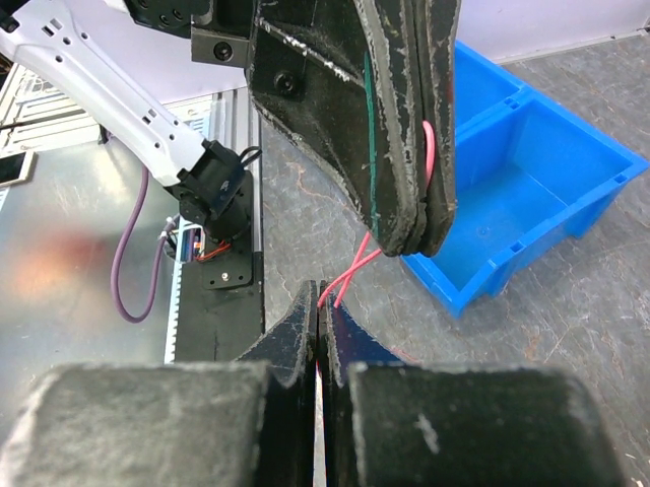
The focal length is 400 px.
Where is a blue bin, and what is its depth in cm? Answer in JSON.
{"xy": [540, 175], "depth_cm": 52.2}
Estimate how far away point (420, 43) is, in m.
0.08
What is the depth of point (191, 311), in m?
0.52
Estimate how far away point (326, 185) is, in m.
0.59
